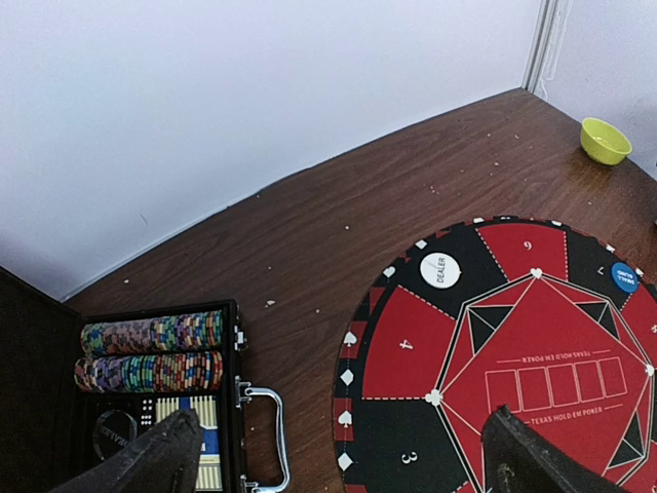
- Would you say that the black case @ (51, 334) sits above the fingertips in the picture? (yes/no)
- yes
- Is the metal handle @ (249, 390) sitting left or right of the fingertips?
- left
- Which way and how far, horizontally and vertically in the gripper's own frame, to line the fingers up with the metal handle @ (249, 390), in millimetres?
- left 87 mm, down 154 mm
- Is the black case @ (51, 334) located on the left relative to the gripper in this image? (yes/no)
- yes
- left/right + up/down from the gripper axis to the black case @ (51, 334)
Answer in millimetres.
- left 332 mm, down 118 mm
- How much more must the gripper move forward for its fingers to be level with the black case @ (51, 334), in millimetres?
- 162 mm
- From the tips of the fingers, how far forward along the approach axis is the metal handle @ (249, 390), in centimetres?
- 16 cm
